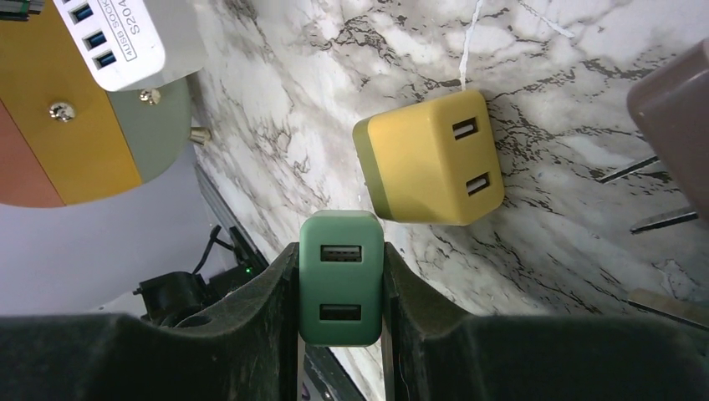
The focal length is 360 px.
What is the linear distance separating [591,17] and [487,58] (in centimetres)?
3.1

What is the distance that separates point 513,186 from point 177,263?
31.20 inches

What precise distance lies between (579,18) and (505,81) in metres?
0.025

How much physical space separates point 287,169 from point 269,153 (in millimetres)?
33

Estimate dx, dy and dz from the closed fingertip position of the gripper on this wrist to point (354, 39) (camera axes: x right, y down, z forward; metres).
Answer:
(0.004, -0.092, 0.013)

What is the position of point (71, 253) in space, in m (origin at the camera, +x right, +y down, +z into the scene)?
(-0.502, 0.090, 0.631)

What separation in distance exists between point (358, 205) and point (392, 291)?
0.114 metres

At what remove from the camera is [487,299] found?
150 mm

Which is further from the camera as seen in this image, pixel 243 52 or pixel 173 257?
pixel 173 257

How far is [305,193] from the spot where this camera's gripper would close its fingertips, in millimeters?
132

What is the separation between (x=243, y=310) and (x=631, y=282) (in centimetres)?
10.3

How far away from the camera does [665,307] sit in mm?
93

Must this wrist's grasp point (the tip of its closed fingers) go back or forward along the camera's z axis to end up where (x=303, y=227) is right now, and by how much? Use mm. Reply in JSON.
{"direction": "back", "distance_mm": 31}

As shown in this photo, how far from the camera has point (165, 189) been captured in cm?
67.5

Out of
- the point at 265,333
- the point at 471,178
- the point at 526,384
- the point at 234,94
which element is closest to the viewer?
the point at 526,384

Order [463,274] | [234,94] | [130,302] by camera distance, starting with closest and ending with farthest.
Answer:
[463,274], [234,94], [130,302]

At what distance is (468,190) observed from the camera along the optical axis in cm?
11.3

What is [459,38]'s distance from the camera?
117 mm

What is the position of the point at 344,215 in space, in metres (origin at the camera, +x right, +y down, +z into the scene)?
(-0.004, 0.004, 0.122)

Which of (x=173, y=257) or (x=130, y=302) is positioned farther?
(x=173, y=257)

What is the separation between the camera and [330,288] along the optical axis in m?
0.117

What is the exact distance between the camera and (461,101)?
109 millimetres

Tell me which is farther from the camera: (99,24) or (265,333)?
(99,24)

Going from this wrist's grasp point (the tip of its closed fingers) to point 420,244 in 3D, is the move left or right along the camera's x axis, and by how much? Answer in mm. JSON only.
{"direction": "right", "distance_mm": 36}

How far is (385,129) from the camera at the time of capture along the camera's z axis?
0.122 metres

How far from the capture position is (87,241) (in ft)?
2.088

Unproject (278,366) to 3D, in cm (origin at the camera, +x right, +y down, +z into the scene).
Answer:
(-2.1, 4.4, 9.7)
